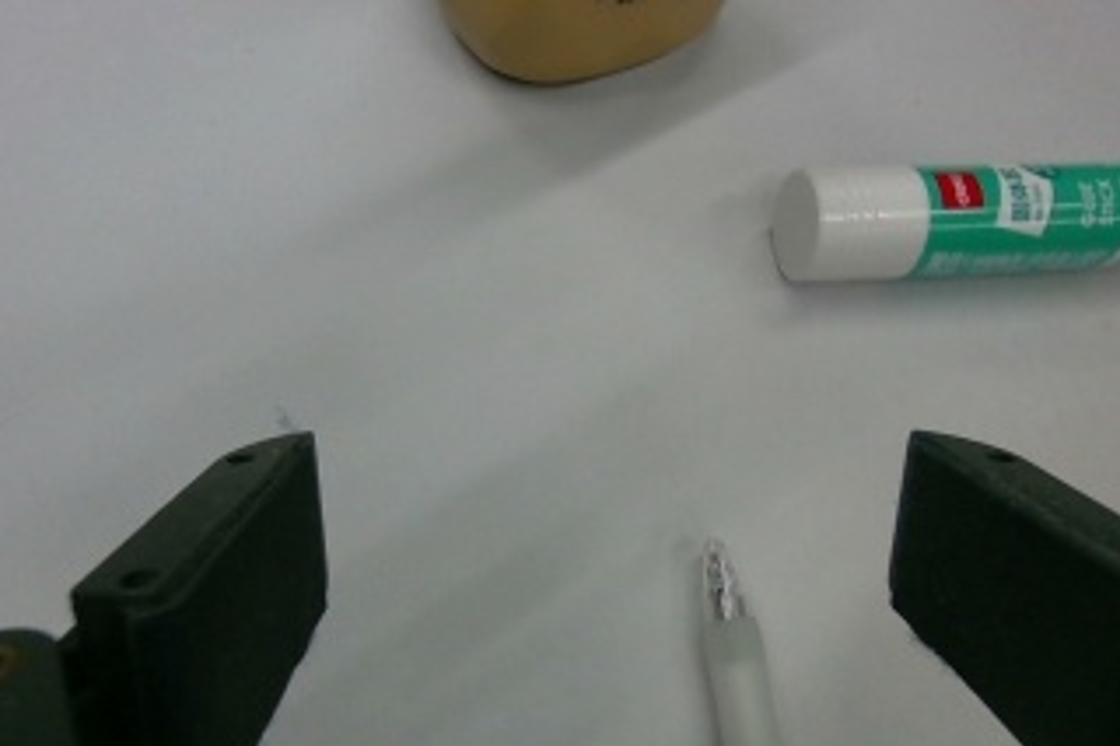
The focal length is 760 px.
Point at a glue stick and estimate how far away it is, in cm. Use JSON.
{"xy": [876, 222], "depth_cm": 16.7}
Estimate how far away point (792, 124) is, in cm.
20.5
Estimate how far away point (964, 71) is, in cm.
21.8
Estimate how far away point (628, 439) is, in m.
0.169
